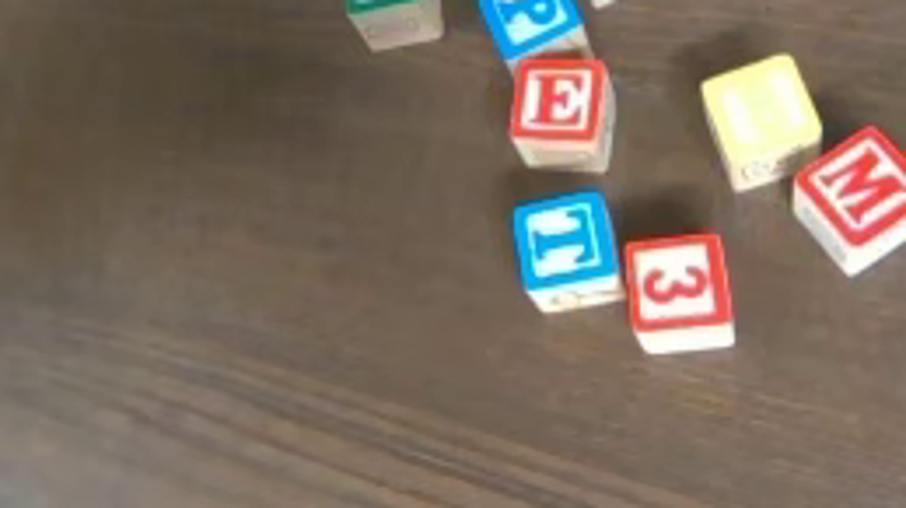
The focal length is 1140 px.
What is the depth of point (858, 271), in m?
0.370
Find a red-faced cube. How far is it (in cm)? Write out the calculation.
Position in the image: (673, 268)
Edge pixels: (673, 240), (685, 348)
Span in the image = √((685 - 673)² + (348 - 240)²) = 109 px
True span ≈ 3.4 cm
Distance from the camera = focal length · true span / span in the image = 1140 · 3.4 / 109 = 35.6 cm
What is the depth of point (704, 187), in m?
0.397
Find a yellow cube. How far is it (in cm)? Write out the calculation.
Position in the image: (767, 131)
Edge pixels: (744, 67), (782, 176)
Span in the image = √((782 - 744)² + (176 - 67)²) = 115 px
True span ≈ 3.8 cm
Distance from the camera = focal length · true span / span in the image = 1140 · 3.8 / 115 = 37.7 cm
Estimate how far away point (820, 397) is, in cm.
36.0
